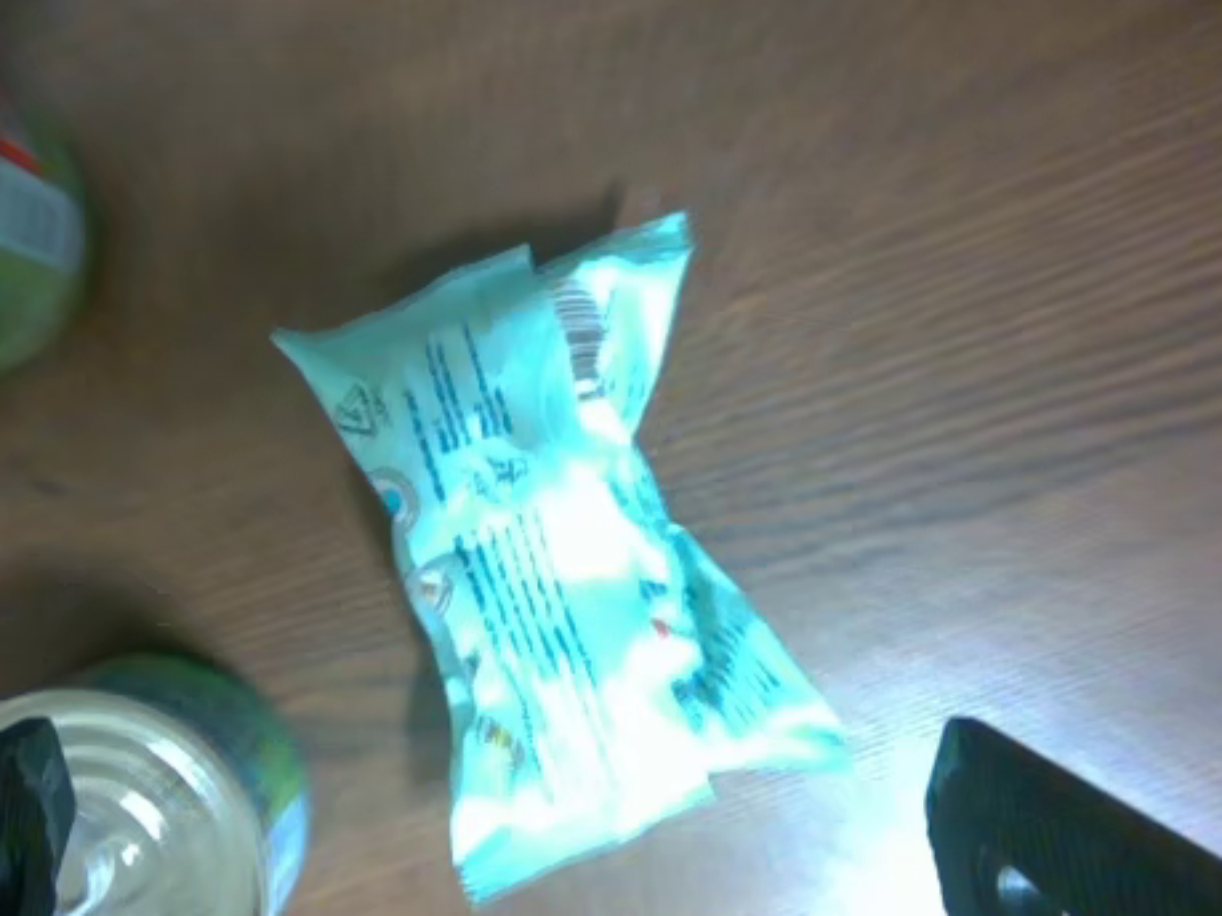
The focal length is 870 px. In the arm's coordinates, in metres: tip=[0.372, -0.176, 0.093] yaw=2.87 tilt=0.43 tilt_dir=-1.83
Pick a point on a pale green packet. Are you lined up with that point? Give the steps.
Pale green packet: pixel (626, 685)
Spot straight below the gripper: (506, 632)
Error right in the picture ≈ 0.023 m
Error up in the picture ≈ -0.010 m
Picture right, in the arm's axes = (cos(yaw), sin(yaw)) = (cos(2.87), sin(2.87)) = (-0.963, 0.268)
Picture up, in the arm's axes = (-sin(yaw), cos(yaw)) = (-0.268, -0.963)
Move = error right * picture right + error up * picture up = 0.023 * (-0.963, 0.268) + (-0.010) * (-0.268, -0.963) = (-0.019, 0.016) m
Target = tip + move = (0.372, -0.176) + (-0.019, 0.016) = (0.353, -0.160) m
Distance to move = sqrt((-0.019)^2 + 0.016^2) = 0.025 m
Lined up (within 0.02 m)? 0.025 >= 0.02, so no
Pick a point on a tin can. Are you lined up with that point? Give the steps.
Tin can: pixel (182, 858)
Spot straight below the gripper: (506, 632)
Error right in the picture ≈ -0.063 m
Error up in the picture ≈ -0.046 m
Picture right, in the arm's axes = (cos(yaw), sin(yaw)) = (cos(2.87), sin(2.87)) = (-0.963, 0.268)
Picture up, in the arm's axes = (-sin(yaw), cos(yaw)) = (-0.268, -0.963)
Move = error right * picture right + error up * picture up = -0.063 * (-0.963, 0.268) + (-0.046) * (-0.268, -0.963) = (0.073, 0.027) m
Target = tip + move = (0.372, -0.176) + (0.073, 0.027) = (0.445, -0.149) m
Distance to move = sqrt(0.073^2 + 0.027^2) = 0.078 m
Lined up (within 0.02 m)? 0.078 >= 0.02, so no
